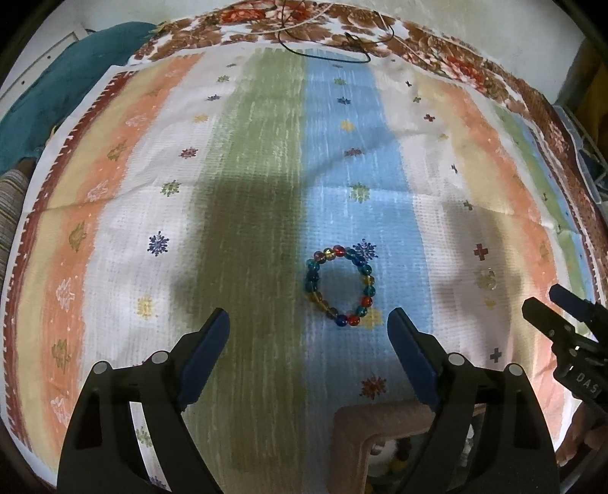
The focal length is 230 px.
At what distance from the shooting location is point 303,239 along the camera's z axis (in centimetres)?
19.8

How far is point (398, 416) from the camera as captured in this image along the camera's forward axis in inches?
4.55

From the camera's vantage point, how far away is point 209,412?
0.131 m

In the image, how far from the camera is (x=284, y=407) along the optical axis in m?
0.142

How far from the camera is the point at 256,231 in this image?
19.6cm

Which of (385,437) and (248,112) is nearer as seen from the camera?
(385,437)

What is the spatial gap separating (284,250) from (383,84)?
0.349 metres

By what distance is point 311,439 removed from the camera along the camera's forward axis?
5.22 inches

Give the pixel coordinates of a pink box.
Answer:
(365, 422)

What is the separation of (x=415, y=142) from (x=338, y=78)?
0.178 meters

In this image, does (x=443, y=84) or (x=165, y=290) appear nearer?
(x=165, y=290)

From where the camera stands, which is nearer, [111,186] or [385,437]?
[385,437]

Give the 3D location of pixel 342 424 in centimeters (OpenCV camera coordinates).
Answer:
(2.6, 13.3, 14.1)

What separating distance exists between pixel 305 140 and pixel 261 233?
124 mm

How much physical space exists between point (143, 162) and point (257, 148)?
141 mm

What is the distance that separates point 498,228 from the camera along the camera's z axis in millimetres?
224

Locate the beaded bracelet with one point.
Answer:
[340,287]

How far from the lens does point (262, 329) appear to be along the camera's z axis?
0.165 m

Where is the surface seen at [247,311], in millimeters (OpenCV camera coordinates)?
(-46, 46, 169)
